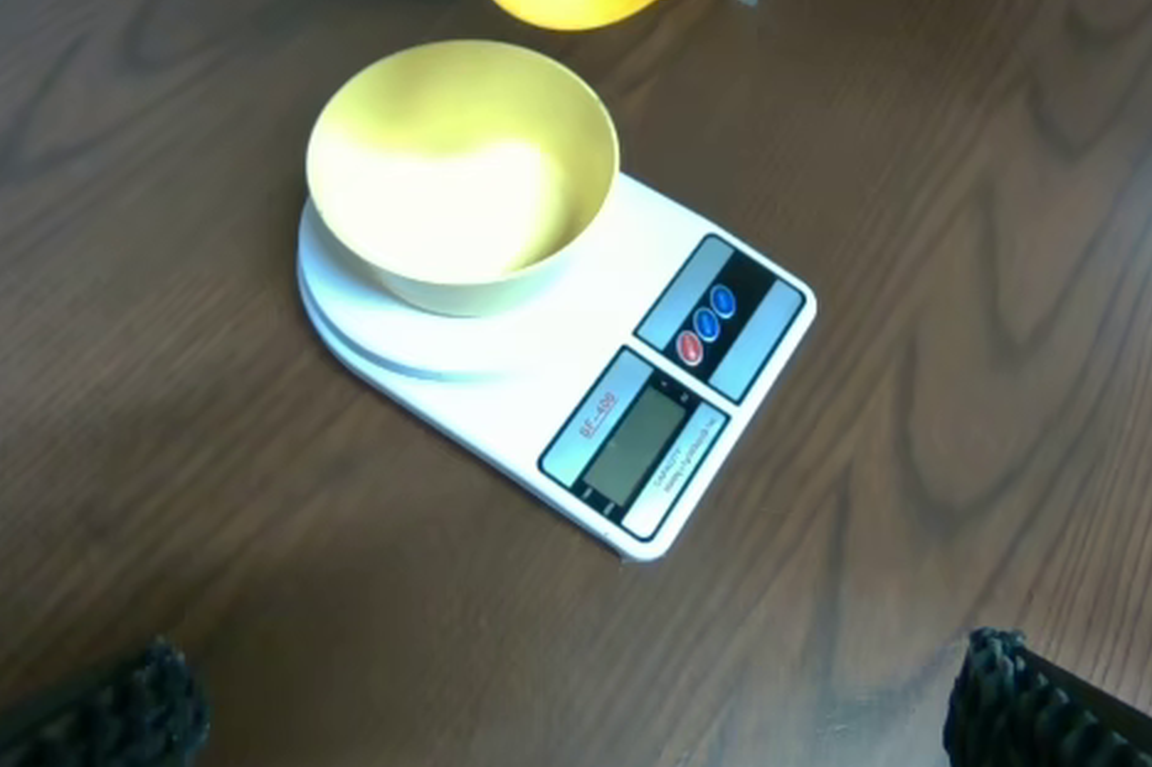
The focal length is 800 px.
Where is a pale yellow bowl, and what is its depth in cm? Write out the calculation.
Location: (462, 154)
Opposite edges: (368, 263), (563, 68)
Size in pixels = √((563 - 368)² + (263 - 68)²) = 276 px
Physical size ≈ 11.4 cm
Distance = focal length · physical size / size in pixels = 800 · 11.4 / 276 = 33.0 cm
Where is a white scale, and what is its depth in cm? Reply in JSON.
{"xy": [598, 388], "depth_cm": 33.8}
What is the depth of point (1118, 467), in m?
0.36
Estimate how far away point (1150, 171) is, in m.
0.43
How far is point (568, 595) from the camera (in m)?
0.32
